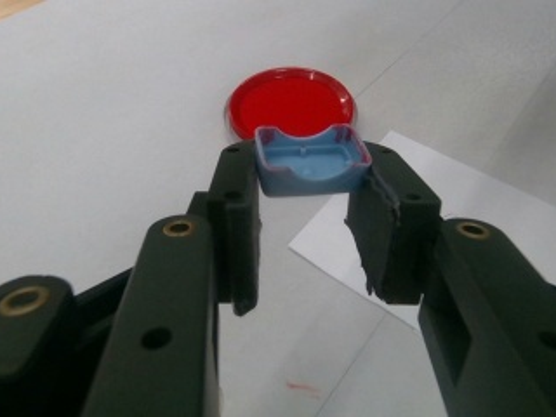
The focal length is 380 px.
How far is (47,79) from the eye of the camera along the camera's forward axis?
0.272 meters

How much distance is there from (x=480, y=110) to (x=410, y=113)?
0.150 feet

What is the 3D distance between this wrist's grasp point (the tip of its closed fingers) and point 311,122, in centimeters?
12.3

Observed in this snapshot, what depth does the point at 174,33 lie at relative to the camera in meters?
0.305

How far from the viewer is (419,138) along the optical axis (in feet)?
0.752

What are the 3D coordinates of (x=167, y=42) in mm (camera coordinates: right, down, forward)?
(-87, -131, 297)

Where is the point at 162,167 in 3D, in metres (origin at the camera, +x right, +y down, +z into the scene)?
(-0.067, -0.024, 0.219)

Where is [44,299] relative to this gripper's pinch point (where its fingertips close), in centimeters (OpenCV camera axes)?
(-4.0, 1.8, -5.1)

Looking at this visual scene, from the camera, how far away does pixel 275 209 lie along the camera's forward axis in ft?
0.654

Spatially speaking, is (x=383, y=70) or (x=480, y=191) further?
(x=383, y=70)

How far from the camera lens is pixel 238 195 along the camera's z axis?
0.258 feet

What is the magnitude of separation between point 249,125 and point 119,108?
0.316 feet

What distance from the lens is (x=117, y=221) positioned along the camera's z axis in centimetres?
19.7

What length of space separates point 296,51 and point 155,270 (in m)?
0.261

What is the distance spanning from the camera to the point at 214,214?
3.07 inches

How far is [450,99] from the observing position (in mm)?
250

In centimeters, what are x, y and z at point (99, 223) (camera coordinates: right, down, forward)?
(-9.3, 0.8, 19.6)

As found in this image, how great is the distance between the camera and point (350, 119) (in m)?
0.220

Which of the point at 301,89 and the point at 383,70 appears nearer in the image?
the point at 301,89

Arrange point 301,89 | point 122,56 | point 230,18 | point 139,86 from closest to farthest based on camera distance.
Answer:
point 301,89 < point 139,86 < point 122,56 < point 230,18

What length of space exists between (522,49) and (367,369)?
27.3 centimetres

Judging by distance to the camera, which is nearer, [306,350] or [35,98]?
[306,350]

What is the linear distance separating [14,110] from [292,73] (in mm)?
188

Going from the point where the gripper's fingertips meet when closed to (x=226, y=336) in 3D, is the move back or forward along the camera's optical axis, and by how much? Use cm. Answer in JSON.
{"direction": "forward", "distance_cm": 5.3}

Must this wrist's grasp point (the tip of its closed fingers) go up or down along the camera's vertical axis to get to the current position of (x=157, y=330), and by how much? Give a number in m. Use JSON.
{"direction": "down", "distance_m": 0.021}

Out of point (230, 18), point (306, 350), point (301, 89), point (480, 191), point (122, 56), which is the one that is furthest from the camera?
point (230, 18)

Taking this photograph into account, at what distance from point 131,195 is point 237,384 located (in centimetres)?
11.6
